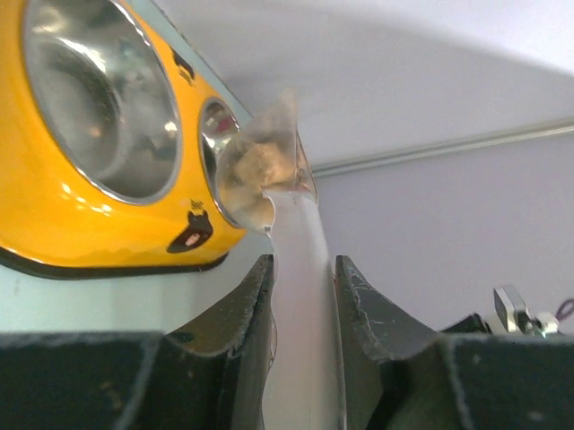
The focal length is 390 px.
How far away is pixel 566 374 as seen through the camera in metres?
0.030

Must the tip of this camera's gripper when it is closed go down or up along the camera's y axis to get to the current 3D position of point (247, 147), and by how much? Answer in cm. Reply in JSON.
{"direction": "up", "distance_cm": 5.0}

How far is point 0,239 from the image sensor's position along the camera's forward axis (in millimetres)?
203

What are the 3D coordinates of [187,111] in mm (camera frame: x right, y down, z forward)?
(-85, -89, 339)

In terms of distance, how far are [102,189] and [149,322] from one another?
0.137 metres

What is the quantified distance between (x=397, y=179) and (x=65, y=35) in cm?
89.1

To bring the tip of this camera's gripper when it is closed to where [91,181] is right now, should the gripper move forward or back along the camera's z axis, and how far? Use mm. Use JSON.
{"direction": "forward", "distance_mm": 66}

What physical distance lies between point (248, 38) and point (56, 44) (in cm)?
30.8

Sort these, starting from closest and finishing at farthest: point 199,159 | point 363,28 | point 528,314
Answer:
1. point 199,159
2. point 528,314
3. point 363,28

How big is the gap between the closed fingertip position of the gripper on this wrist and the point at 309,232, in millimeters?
11

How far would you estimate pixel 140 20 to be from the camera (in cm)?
28.9

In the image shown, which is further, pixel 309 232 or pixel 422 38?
pixel 422 38

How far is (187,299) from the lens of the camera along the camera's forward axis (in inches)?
14.80

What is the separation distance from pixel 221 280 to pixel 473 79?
582 mm

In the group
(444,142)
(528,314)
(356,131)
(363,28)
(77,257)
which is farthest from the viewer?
(444,142)

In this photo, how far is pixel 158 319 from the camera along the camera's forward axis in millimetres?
326

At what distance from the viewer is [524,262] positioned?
0.908 meters

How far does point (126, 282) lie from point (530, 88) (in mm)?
816

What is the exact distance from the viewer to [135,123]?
306 mm

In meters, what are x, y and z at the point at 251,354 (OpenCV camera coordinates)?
(-0.007, 0.027, 0.074)

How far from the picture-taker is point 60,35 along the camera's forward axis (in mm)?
250

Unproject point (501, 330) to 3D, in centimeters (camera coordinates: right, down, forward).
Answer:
(26.6, 14.3, 45.5)

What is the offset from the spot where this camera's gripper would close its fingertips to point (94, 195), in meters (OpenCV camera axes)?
(-0.114, -0.029, 0.070)

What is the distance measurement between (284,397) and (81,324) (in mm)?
185

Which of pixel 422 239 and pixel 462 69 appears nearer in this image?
pixel 462 69

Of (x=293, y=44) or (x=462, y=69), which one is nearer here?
(x=293, y=44)

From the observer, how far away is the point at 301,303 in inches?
5.16
